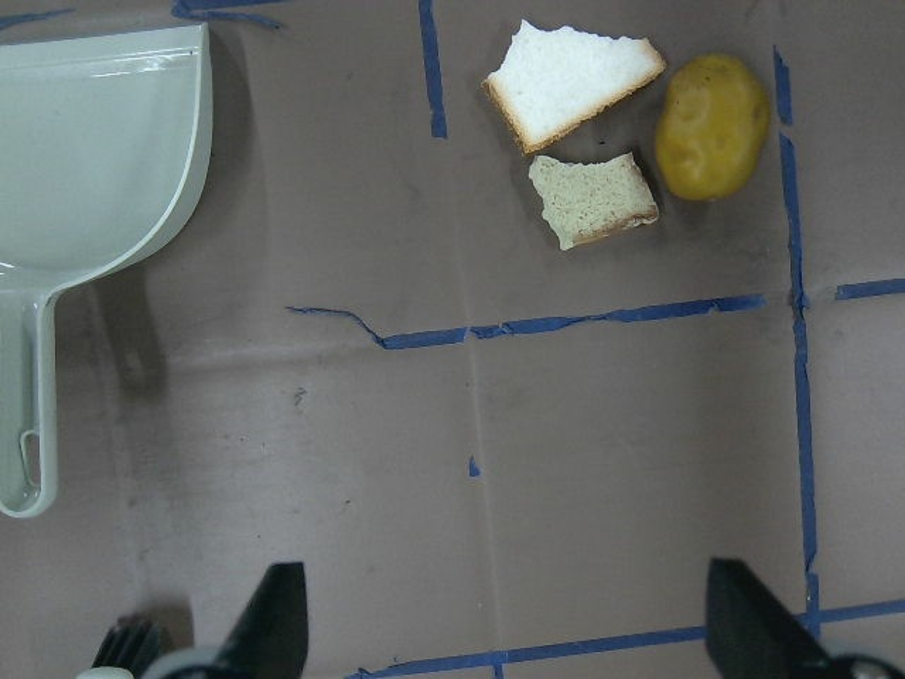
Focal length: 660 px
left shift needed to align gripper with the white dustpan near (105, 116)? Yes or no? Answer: yes
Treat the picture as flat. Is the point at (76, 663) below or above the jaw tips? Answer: below
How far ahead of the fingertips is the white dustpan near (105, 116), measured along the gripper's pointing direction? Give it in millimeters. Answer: 296 millimeters
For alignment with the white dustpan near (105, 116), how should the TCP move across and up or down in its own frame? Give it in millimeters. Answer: 246 millimeters left, then 174 millimeters up
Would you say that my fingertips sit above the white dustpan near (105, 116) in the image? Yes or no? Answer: no
